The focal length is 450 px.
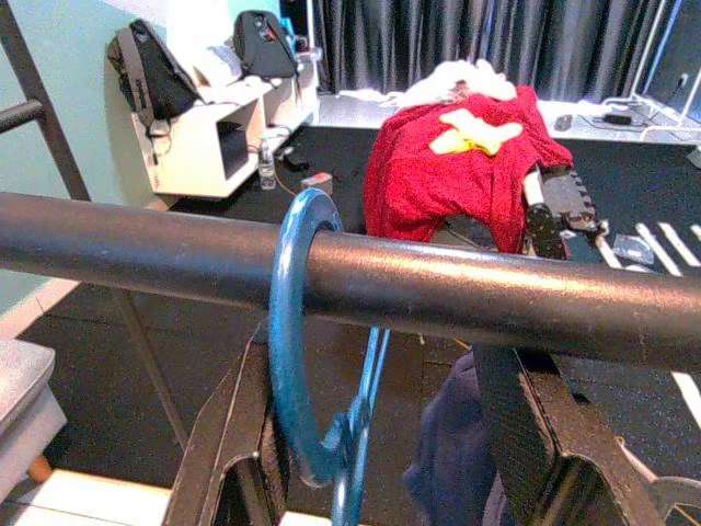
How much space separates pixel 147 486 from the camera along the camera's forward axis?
940 millimetres

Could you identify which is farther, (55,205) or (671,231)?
(671,231)

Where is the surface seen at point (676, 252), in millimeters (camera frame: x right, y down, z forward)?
(988, -13, 1336)

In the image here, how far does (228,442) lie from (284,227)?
40 millimetres

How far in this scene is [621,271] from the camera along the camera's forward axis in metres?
0.089

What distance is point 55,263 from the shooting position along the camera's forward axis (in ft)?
0.324

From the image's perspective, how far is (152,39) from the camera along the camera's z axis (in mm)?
1430

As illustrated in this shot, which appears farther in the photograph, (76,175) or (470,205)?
(470,205)

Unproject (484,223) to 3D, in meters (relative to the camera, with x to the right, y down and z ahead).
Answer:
(0.311, -0.078, 1.019)

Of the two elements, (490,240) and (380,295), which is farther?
(490,240)

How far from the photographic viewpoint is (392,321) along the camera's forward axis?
0.091 meters

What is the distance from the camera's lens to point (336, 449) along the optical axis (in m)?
0.083

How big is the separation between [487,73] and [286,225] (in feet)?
4.681

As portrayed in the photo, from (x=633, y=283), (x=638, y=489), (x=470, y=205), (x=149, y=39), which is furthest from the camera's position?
(x=149, y=39)

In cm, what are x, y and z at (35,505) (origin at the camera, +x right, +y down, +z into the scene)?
(-64.8, 51.5, 92.6)

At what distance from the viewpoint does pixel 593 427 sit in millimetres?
68

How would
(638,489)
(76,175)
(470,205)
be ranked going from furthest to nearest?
1. (470,205)
2. (76,175)
3. (638,489)

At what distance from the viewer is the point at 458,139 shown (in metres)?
1.113

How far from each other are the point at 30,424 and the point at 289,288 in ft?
3.465

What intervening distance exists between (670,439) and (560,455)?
115.1 cm

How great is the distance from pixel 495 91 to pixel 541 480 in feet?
4.551

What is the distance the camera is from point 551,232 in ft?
3.104
